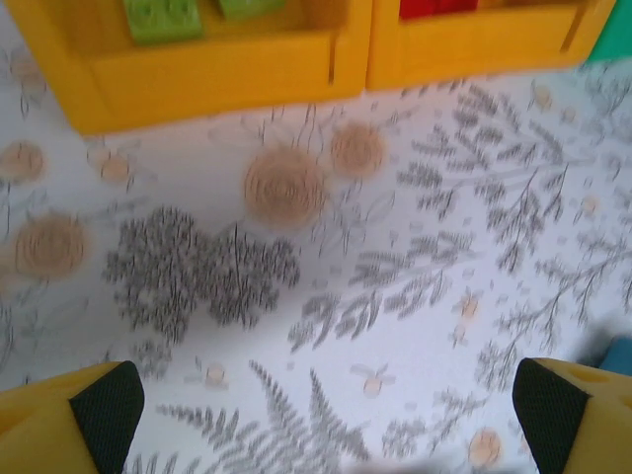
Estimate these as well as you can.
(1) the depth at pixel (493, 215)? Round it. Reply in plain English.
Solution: Estimated at 21cm.
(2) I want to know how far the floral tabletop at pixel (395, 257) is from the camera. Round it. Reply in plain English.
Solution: It's 19cm away.
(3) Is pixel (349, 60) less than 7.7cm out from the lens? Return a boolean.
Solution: False
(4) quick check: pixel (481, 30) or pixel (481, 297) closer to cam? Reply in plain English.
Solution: The closer one is pixel (481, 30).
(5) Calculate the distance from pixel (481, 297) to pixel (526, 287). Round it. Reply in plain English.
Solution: ~3cm
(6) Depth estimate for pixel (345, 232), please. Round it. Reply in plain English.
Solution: Close to 19cm.
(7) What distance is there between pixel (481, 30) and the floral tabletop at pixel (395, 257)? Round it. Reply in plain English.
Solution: About 11cm apart.
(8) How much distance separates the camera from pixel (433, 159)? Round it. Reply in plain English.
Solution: Pixel (433, 159) sits about 20cm away.
